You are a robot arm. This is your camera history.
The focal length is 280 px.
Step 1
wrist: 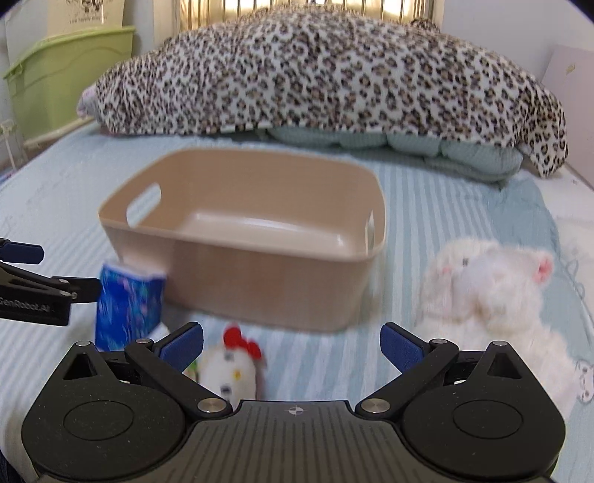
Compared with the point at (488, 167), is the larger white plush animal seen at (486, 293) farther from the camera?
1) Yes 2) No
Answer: 2
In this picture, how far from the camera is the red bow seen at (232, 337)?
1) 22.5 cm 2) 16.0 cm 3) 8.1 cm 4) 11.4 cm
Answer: 1
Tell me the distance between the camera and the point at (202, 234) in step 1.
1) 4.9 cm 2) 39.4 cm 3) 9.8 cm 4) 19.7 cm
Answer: 2
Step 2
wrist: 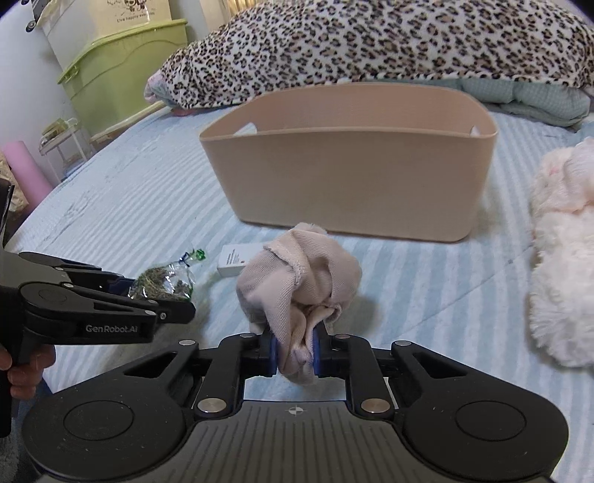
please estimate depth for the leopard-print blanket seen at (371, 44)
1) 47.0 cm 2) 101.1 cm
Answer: 1
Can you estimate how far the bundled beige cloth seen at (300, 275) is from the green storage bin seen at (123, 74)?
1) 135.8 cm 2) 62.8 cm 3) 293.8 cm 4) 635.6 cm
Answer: 1
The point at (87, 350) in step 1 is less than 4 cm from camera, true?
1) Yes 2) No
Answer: 2
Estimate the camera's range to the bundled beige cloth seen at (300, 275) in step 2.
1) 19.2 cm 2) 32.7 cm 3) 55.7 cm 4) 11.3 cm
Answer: 4
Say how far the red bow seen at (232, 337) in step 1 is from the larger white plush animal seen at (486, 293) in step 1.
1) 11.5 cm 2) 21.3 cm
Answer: 2
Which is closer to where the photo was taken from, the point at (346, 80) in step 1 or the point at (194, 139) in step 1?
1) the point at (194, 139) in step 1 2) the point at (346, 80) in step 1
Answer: 2
